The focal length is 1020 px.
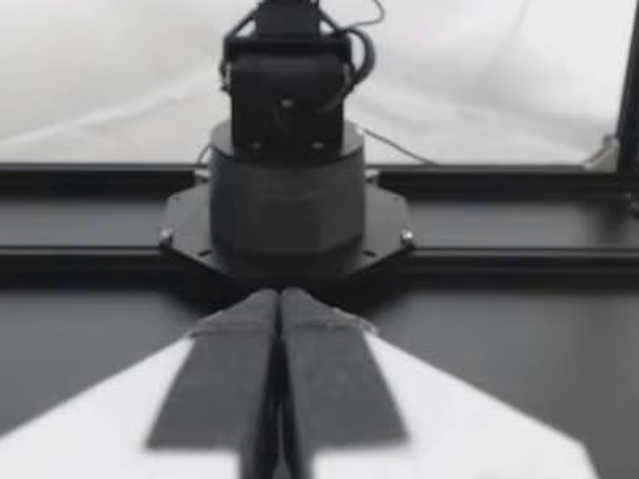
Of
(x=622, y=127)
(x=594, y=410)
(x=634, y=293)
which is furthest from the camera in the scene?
(x=622, y=127)

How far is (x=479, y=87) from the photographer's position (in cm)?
104.5

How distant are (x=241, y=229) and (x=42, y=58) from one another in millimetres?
346

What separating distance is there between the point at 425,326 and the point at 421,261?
0.260ft

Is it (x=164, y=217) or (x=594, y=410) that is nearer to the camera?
(x=594, y=410)

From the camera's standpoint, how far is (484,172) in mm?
960

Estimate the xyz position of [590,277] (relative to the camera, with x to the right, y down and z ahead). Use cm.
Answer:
(21.4, 3.1, 81.5)

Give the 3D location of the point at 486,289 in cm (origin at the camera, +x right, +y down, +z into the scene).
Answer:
(12.9, 3.9, 79.7)

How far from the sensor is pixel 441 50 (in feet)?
3.403

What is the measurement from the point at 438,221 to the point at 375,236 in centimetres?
10.5

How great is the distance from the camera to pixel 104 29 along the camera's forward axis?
98.9 centimetres

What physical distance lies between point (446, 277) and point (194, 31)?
37.4 cm

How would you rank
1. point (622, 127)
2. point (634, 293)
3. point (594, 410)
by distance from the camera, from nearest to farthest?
point (594, 410)
point (634, 293)
point (622, 127)

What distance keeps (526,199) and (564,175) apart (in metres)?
0.046

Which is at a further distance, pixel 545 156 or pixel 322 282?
pixel 545 156

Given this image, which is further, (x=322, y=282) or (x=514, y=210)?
(x=514, y=210)

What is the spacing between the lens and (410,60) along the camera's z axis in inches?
41.19

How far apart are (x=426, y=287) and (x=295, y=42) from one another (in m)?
0.219

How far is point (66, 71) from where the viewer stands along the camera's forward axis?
100.1 cm

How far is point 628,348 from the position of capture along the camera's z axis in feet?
2.366

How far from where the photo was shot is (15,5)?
96.6cm

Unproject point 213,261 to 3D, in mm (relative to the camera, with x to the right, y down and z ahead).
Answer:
(-80, 17, 777)

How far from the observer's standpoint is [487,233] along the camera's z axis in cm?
88.3
